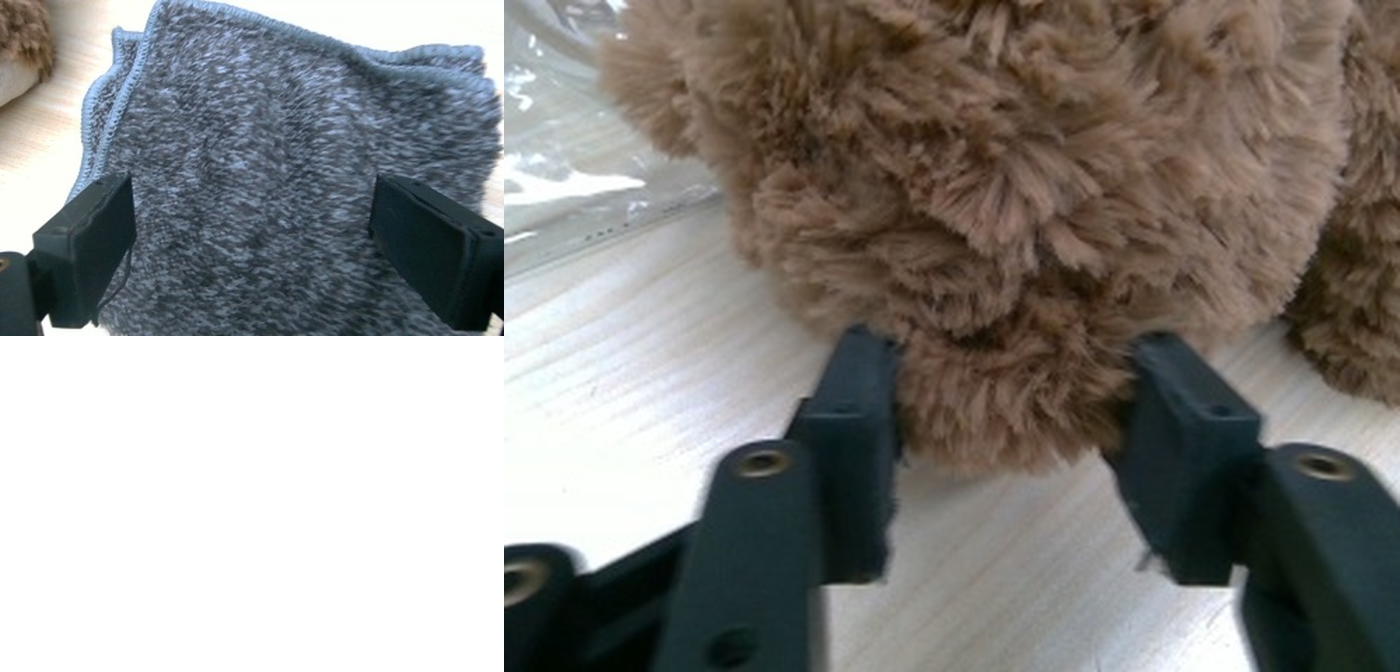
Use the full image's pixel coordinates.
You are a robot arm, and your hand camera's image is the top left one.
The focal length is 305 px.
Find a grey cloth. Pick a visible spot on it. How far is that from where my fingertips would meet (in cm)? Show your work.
Where the fingertips would meet: at (248, 185), depth ≈ 11.2 cm
Grey cloth: at (279, 140), depth ≈ 11.5 cm
Ahead = object depth − fingertip depth = 11.5 − 11.2 = 0.3 cm
Right of the fingertips ≈ 1.2 cm
Down from the fingertips ≈ -1.7 cm
Distance = √(ahead² + right² + down²) = √(0.3² + 1.2² + (-1.7)²) = 2.1 cm
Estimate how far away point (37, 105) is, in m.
0.154
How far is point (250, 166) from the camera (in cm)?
10.2
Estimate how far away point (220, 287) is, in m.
0.097
